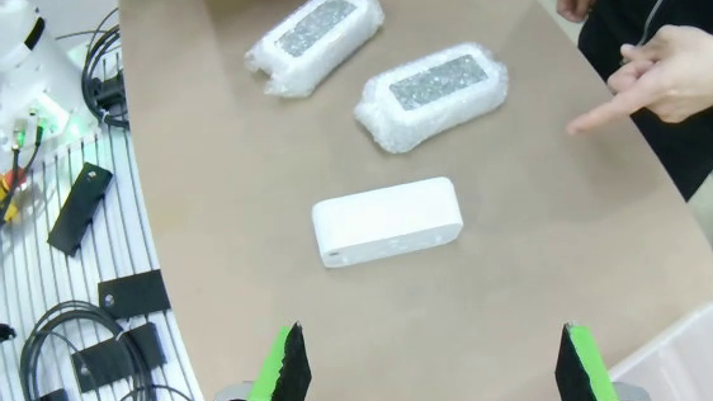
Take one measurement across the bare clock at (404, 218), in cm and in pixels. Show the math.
Actual span ~ 12.9 cm
Endpoints: (316, 237), (458, 207)
Span in the image = sqrt((458 - 316)**2 + (237 - 207)**2) = 145 px
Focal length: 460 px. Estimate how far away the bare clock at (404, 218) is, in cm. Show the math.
Depth = focal length * actual span / span in the image = 460 * 12.9 / 145 = 40.9 cm
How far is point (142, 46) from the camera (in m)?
0.54
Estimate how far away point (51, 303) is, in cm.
52.5
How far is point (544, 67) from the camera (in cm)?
56.9
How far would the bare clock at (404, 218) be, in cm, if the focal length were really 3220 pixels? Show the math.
Depth = focal length * actual span / span in the image = 3220 * 12.9 / 145 = 286.5 cm
